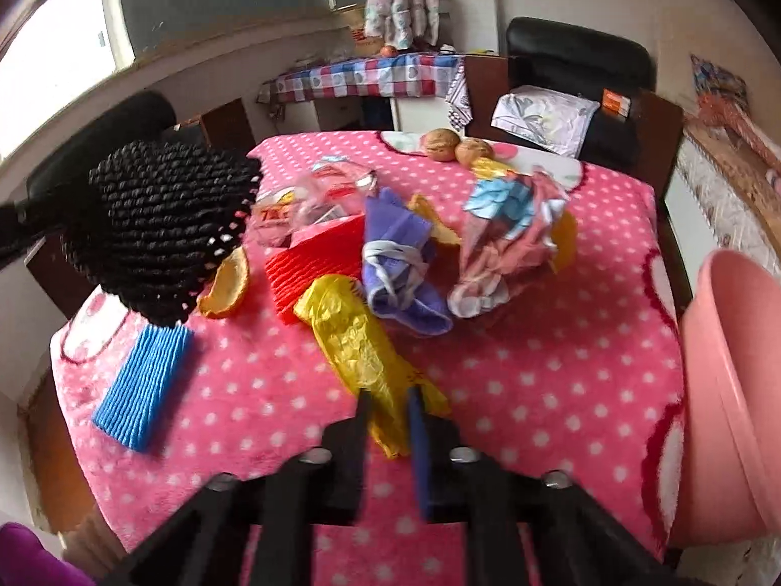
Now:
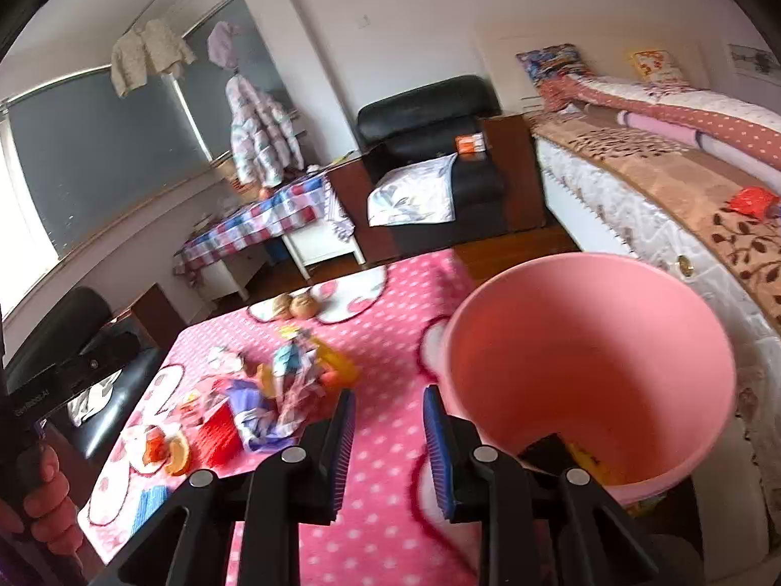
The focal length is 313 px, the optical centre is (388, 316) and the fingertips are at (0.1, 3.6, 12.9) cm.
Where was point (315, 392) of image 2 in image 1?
[549, 263]
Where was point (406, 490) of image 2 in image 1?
[642, 462]
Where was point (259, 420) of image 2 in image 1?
[408, 267]
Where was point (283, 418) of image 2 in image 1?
[471, 284]
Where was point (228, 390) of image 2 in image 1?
[369, 202]
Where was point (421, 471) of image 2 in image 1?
[663, 444]
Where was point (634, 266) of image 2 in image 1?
out of view
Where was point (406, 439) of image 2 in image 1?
[642, 388]
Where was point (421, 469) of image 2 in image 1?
[663, 441]
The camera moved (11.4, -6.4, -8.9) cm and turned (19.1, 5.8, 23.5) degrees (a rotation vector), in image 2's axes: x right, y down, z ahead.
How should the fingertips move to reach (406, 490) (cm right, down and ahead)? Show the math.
Match in image 1: (642, 462)
Lens distortion: too large to triangulate
Estimated depth ≈ 17.5 cm
Right of the camera ≈ 1.2 cm
Down from the camera ≈ 11.0 cm
Offset = (right, down, depth) - fingertips = (1.2, 11.0, 17.5) - (0.1, 3.6, 12.9) = (1.1, 7.4, 4.6) cm
Would the fingertips close on that exact spot? no
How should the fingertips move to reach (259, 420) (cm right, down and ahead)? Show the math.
Match in image 1: (408, 267)
Lens distortion: too large to triangulate
Estimated depth ≈ 24.5 cm
Right of the camera ≈ -11.3 cm
Down from the camera ≈ 9.1 cm
Offset = (right, down, depth) - fingertips = (-11.3, 9.1, 24.5) - (0.1, 3.6, 12.9) = (-11.4, 5.5, 11.6) cm
Would the fingertips close on that exact spot? no
